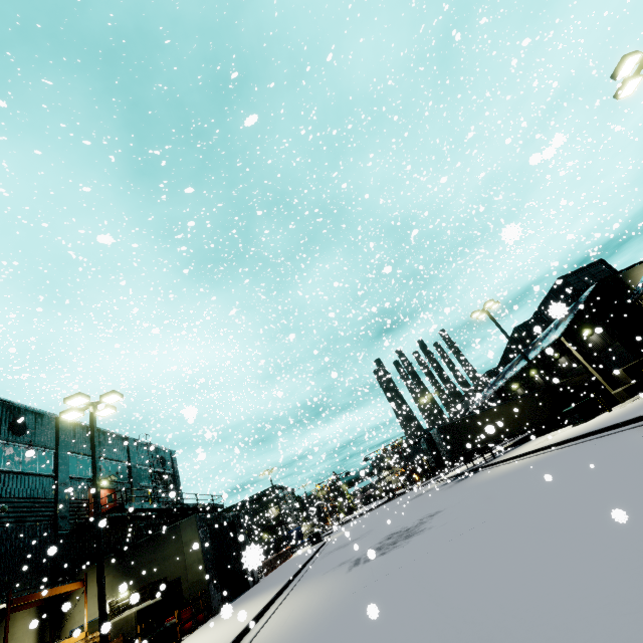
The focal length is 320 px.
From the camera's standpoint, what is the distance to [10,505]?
17.4 meters

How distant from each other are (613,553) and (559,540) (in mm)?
1437

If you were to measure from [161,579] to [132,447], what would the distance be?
1568 cm

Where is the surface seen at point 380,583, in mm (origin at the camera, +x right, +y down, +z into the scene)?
(1511, 6729, 8266)

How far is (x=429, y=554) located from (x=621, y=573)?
6161 mm

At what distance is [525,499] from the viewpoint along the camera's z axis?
9258mm

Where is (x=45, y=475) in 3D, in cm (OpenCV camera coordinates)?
(-1734, 970, 2022)

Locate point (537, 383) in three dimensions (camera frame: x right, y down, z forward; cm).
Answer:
(2509, 720, 3744)

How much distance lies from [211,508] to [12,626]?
1982 cm

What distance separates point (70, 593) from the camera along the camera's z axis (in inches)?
701

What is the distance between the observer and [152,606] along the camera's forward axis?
13.1 meters

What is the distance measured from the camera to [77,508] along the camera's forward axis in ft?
69.6

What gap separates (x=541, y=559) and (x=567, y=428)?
21.9 metres

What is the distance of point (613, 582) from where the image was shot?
353 cm

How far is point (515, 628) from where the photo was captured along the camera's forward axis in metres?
3.59

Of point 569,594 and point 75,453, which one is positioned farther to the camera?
point 75,453

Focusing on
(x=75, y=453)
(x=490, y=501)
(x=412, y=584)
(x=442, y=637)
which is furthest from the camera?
(x=75, y=453)

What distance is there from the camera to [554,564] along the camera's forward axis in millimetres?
4621

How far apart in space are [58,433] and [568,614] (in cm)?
2849

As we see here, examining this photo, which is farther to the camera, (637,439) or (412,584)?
(637,439)

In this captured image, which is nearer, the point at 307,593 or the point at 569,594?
the point at 569,594

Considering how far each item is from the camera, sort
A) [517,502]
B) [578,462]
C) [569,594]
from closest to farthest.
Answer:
[569,594] → [517,502] → [578,462]

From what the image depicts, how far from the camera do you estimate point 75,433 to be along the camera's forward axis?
79.0 ft
